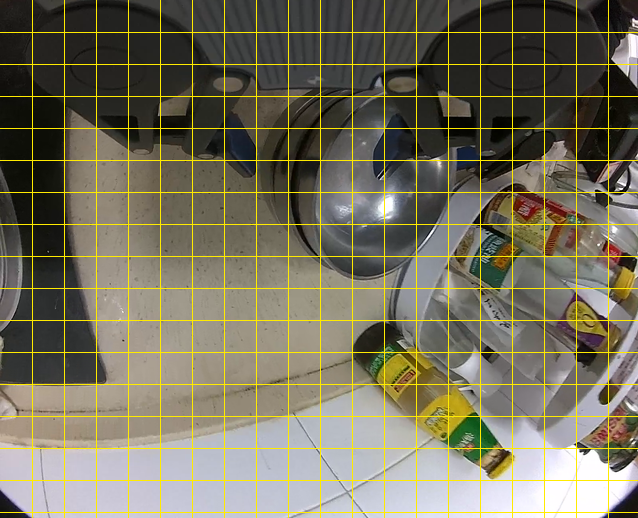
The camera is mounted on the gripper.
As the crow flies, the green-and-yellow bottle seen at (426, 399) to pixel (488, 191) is 24.9cm.
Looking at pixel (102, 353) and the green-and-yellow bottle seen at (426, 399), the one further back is the green-and-yellow bottle seen at (426, 399).
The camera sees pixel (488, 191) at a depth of 30.2cm.
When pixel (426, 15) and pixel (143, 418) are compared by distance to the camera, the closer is pixel (426, 15).
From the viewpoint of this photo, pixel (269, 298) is 27.3cm away.
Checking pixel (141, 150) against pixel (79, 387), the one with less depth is pixel (141, 150).
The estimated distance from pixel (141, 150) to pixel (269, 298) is 20.9cm.
